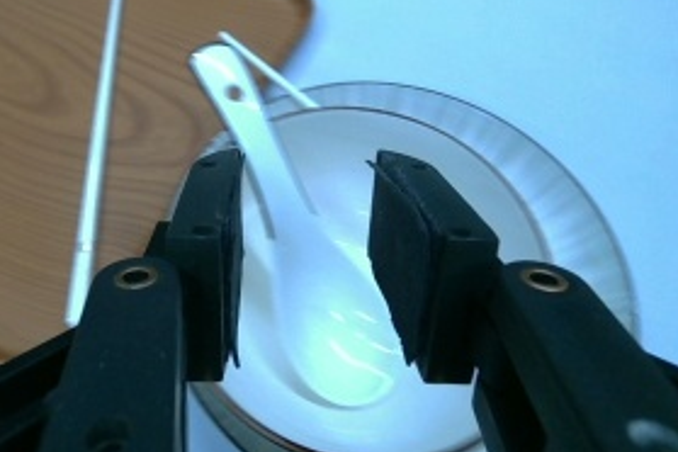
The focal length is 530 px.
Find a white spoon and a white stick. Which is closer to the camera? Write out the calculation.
White spoon: pixel (339, 339), depth: about 18.6 cm
White stick: pixel (95, 161), depth: about 26.2 cm
Compare the depths: 18.6 < 26.2
Closer to the camera: white spoon
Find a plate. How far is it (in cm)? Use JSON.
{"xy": [414, 426], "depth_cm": 17.6}
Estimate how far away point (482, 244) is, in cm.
7.2
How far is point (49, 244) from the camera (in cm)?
23.8
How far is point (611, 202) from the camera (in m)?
0.255
